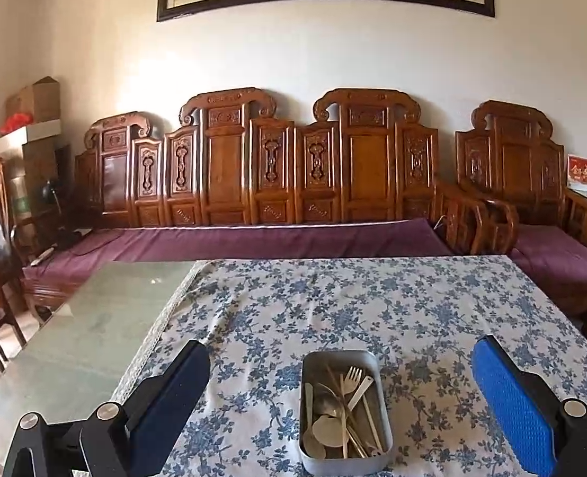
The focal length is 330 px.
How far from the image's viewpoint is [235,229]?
1563 mm

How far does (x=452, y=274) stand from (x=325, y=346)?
449mm

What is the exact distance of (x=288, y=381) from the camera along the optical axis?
0.534 metres

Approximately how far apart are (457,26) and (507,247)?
1.181 meters

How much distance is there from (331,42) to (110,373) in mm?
1600

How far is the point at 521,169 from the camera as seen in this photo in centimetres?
139.7

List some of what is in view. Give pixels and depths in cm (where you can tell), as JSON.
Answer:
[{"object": "blue-flowered tablecloth", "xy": [369, 307], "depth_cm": 72.1}, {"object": "glass-topped table", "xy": [77, 344]}, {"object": "grey metal tin", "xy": [343, 465], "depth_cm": 33.8}]

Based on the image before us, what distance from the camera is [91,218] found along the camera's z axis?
5.718 feet

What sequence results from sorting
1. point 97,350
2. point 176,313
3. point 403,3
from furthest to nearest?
1. point 403,3
2. point 176,313
3. point 97,350

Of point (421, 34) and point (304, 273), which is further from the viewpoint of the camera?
point (421, 34)

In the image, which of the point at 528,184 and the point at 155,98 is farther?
the point at 155,98

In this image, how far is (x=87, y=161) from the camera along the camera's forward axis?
1.700 m

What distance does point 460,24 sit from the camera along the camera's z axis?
1.257 meters

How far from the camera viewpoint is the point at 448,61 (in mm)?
1350

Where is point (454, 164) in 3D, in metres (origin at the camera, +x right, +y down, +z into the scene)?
(0.823, -0.394, 1.515)

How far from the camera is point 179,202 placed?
166.3 centimetres

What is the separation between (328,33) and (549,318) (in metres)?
1.530

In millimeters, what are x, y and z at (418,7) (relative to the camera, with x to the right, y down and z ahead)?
(579, -1193, 1262)
